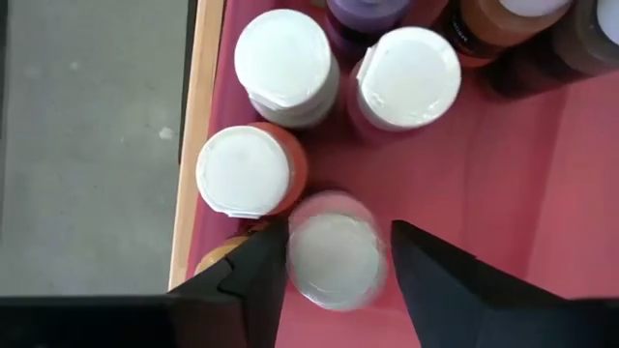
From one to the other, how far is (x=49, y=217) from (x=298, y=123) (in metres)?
1.373

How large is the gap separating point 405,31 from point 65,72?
135.3 cm

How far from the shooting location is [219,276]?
0.215ft

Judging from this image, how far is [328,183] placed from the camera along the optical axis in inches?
7.35

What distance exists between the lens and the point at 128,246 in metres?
1.094

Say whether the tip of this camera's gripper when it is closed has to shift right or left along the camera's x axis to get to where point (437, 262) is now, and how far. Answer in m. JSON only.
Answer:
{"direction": "right", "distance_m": 0.019}

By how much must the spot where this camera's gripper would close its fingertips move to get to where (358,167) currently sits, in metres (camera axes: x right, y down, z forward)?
(0.017, -0.024, 0.076)

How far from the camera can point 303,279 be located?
0.293 feet

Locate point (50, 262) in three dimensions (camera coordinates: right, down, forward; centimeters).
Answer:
(-94.3, 30.9, 111.8)

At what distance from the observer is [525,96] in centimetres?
15.9

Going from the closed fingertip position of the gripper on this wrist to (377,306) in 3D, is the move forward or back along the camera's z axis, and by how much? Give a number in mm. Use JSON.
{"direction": "forward", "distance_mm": 80}

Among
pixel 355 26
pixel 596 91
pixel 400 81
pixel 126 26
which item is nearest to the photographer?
pixel 400 81

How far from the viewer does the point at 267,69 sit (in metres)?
0.087

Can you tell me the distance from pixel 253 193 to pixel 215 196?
0.037 feet

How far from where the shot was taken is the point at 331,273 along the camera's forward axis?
0.291 feet

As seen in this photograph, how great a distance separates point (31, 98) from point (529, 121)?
4.739ft

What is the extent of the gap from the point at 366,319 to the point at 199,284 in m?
0.156

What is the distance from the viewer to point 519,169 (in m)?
0.182

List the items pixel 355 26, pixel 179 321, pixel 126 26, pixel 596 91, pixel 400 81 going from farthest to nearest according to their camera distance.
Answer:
pixel 126 26 → pixel 596 91 → pixel 355 26 → pixel 400 81 → pixel 179 321

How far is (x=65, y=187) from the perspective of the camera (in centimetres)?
109.5

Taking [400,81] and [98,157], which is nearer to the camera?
[400,81]

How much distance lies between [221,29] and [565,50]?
167mm

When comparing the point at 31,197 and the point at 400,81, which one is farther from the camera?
the point at 31,197

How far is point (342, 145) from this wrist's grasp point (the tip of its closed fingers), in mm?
85

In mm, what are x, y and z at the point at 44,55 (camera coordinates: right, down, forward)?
(-922, -417, 1066)

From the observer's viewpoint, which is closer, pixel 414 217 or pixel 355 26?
pixel 355 26

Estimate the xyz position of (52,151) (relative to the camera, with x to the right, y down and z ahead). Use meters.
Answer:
(-0.911, -0.090, 1.088)
